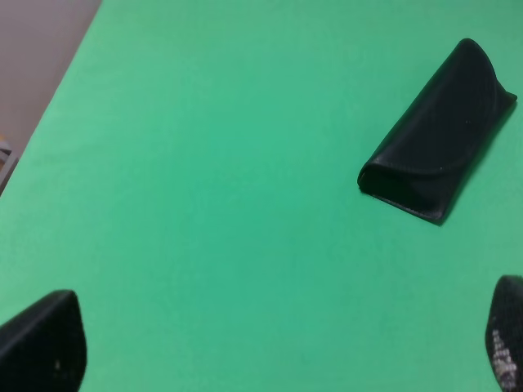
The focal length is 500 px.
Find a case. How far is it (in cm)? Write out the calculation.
Pixel: (438, 135)
Endpoints: (394, 206), (494, 73)
Size in pixels = √((494 - 394)² + (206 - 73)²) = 166 px
True size ≈ 14.9 cm
Distance from the camera = focal length × true size / size in pixels = 500 × 14.9 / 166 = 44.9 cm
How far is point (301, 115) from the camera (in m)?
0.475
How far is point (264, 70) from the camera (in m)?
0.510
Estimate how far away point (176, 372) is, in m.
0.346
